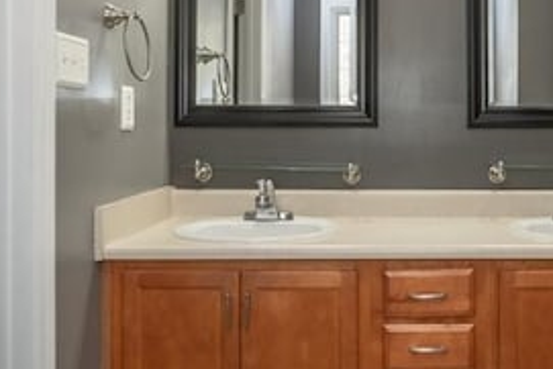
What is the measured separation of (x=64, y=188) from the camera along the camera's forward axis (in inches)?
72.4

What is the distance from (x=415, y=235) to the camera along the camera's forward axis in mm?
2126

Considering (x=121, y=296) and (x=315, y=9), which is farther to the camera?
(x=315, y=9)

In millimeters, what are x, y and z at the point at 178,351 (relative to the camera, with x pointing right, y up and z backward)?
(-252, -446, -2054)

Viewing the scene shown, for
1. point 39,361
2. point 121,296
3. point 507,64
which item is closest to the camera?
point 39,361

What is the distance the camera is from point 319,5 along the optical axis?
8.31 feet

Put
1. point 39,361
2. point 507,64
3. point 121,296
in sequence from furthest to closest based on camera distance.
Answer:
point 507,64, point 121,296, point 39,361

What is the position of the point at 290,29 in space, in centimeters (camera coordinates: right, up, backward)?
(5, 54, -255)

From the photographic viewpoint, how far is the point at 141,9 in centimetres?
235

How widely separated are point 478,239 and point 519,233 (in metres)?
0.17

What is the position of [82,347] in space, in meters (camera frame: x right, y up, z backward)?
(-0.47, -0.40, -1.95)

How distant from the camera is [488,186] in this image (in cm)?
248

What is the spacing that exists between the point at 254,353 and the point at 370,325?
1.05 feet

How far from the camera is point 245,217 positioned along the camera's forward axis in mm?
2479

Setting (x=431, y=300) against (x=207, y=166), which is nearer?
(x=431, y=300)

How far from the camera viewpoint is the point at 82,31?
192 centimetres

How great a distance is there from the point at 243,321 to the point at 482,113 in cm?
109

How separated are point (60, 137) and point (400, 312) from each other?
966 mm

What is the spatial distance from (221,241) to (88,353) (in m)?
0.43

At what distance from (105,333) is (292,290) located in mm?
507

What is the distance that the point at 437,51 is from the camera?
249 cm

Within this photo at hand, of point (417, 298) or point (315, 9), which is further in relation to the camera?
point (315, 9)

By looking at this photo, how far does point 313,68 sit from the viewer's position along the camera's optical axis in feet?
8.35
